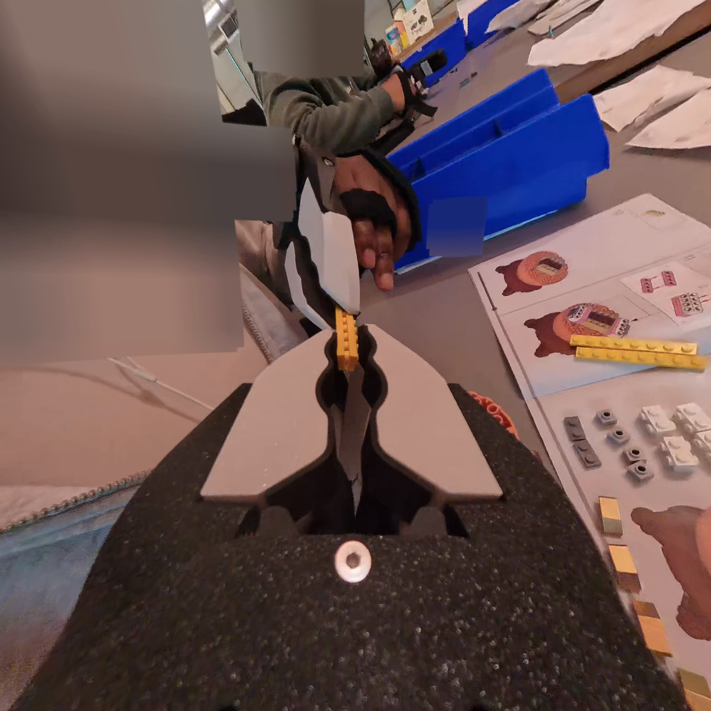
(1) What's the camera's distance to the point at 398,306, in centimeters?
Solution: 39.3 cm.
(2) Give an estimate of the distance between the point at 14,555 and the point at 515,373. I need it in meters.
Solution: 0.293 m.
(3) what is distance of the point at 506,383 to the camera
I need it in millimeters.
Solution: 247 mm.
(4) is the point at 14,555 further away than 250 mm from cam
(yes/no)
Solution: No.
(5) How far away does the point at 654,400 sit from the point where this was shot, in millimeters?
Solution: 188 mm.
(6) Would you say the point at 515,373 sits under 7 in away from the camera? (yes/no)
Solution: No.
